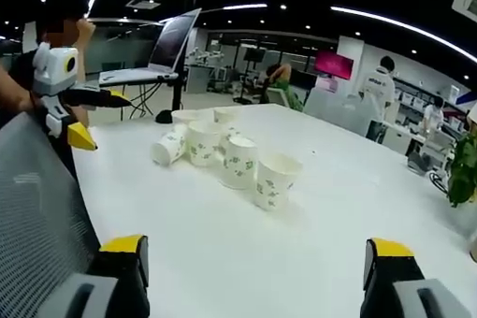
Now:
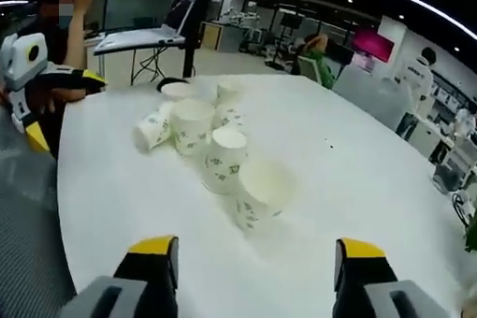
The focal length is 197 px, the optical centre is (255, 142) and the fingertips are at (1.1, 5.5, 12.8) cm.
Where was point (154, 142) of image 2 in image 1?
[174, 157]
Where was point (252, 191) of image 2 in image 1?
[272, 167]
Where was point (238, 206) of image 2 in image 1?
[259, 189]
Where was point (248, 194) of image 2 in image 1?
[269, 170]
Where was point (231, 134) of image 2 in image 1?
[243, 139]
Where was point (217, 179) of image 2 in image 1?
[235, 176]
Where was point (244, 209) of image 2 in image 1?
[266, 186]
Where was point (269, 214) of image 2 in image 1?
[286, 186]
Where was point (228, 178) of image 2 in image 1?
[245, 173]
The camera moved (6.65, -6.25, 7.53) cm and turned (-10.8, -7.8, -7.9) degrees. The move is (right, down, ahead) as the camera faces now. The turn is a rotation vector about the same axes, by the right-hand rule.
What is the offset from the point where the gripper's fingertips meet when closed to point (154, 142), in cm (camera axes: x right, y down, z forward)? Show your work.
In image 1: (174, 157)
Lens distortion: too large to triangulate
Depth by eye ~ 31.3 cm
Right of the camera ~ -17.7 cm
Down from the camera ~ 0.0 cm
Offset = (right, down, depth) - fingertips = (-17.7, 0.0, 31.3) - (1.1, 5.5, 12.8) = (-18.8, -5.5, 18.5) cm
Between the fingers? no
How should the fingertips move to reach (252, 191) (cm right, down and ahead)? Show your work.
In image 1: (272, 167)
Lens distortion: small
Corrected for the turn = (272, 167) rotated by (10.8, 7.8, 7.9) degrees = (298, 134)
Shift in y = 134 - 191 = -57 px
Pixels from centre = 134 - 142 = -8 px
Depth = (focal length * move down - pixels from centre * move ahead) / shift = (197 * (-6.25) - (-8) * 7.53) / (-57) = (-1231.25 - (-60.24)) / (-57) = -1171.01 / (-57) = 20.5 cm
Right of the camera = (x - centre x) * depth / focal length = (252 - 255) * 20.5 / 197 = -0.3 cm
Down from the camera = (y - centre y) * depth / focal length = (191 - 142) * 20.5 / 197 = 5.1 cm
Offset = (right, down, depth) - fingertips = (-0.3, 5.1, 20.5) - (1.1, 5.5, 12.8) = (-1.4, -0.4, 7.7) cm
Between the fingers? no
